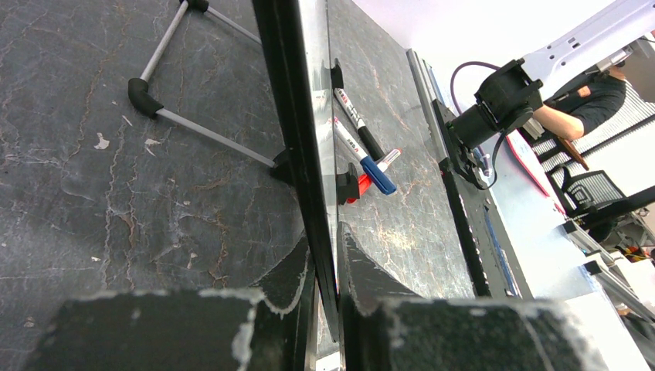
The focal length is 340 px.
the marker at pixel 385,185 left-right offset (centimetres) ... 5.1 to the right
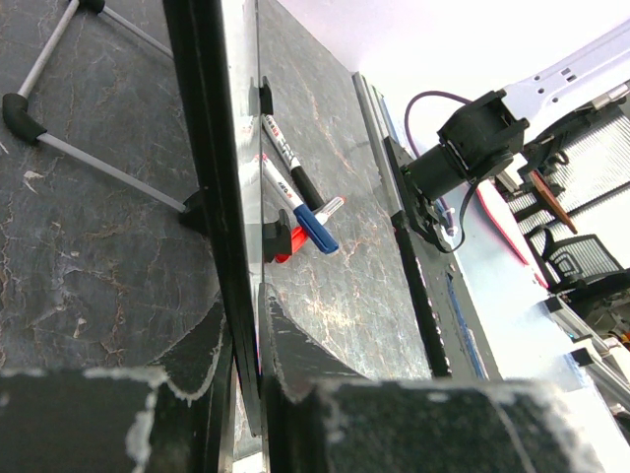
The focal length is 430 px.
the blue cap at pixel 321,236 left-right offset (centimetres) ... 5.1 to the right
